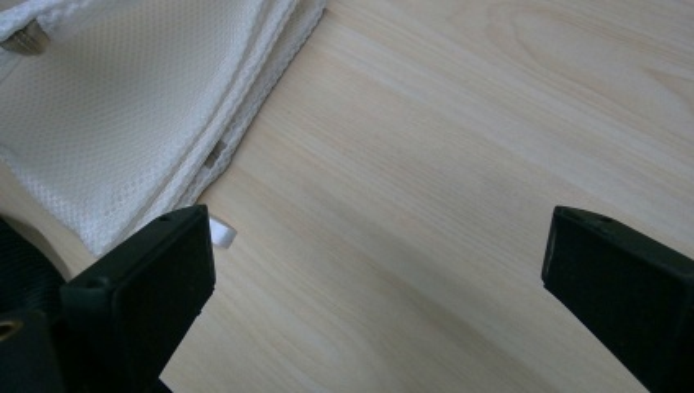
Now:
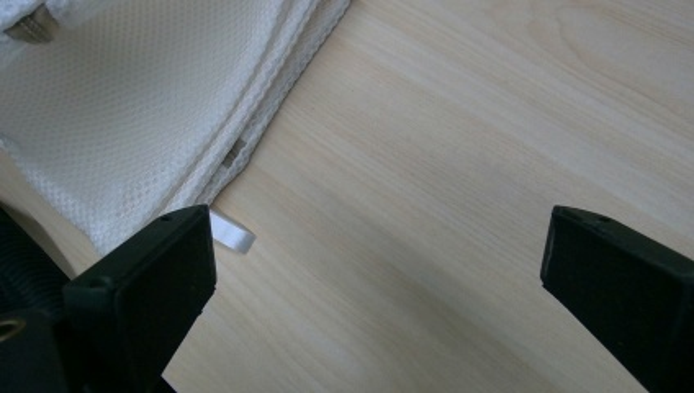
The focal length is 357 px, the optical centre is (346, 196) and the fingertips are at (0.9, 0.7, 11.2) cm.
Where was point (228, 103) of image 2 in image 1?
[208, 108]
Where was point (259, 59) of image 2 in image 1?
[236, 67]
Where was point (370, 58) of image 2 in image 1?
[342, 63]
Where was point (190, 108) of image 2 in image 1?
[174, 114]
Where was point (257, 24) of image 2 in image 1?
[234, 35]
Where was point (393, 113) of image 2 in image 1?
[363, 113]
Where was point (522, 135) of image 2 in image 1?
[483, 129]
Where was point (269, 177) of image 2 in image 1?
[249, 176]
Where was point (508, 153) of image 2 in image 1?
[470, 146]
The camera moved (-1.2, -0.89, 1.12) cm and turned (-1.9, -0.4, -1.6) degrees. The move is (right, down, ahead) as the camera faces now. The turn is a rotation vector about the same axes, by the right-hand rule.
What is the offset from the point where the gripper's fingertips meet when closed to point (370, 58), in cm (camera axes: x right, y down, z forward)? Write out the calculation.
Match in image 1: (342, 63)
Lens distortion: small
Corrected for the turn = (342, 63) rotated by (1.9, 0.4, 1.6) degrees = (348, 49)
Parallax in x = 348 - 370 = -22 px
Pixels from centre = 348 - 346 = 2 px
Depth = (focal length * move right - pixels from centre * move ahead) / parallax = (357 * (-1.2) - 2 * 1.12) / (-22) = (-428.4 - 2.24) / (-22) = -430.64 / (-22) = 19.6 cm
Right of the camera = (x - centre x) * depth / focal length = (370 - 346) * 19.6 / 357 = 1.3 cm
Down from the camera = (y - centre y) * depth / focal length = (58 - 196) * 19.6 / 357 = -7.6 cm
Offset = (right, down, depth) - fingertips = (1.3, -7.6, 19.6) - (0.9, 0.7, 11.2) = (0.4, -8.3, 8.4) cm
Between the fingers? no
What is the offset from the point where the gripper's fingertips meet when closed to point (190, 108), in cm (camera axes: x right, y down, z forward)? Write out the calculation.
Match in image 1: (174, 114)
Lens distortion: small
Corrected for the turn = (174, 114) rotated by (1.9, 0.4, 1.6) degrees = (178, 97)
Parallax in x = 178 - 190 = -12 px
Pixels from centre = 178 - 346 = -168 px
Depth = (focal length * move right - pixels from centre * move ahead) / parallax = (357 * (-1.2) - (-168) * 1.12) / (-12) = (-428.4 - (-188.16)) / (-12) = -240.24 / (-12) = 20.0 cm
Right of the camera = (x - centre x) * depth / focal length = (190 - 346) * 20.0 / 357 = -8.7 cm
Down from the camera = (y - centre y) * depth / focal length = (108 - 196) * 20.0 / 357 = -4.9 cm
Offset = (right, down, depth) - fingertips = (-8.7, -4.9, 20.0) - (0.9, 0.7, 11.2) = (-9.6, -5.6, 8.8) cm
Between the fingers? no
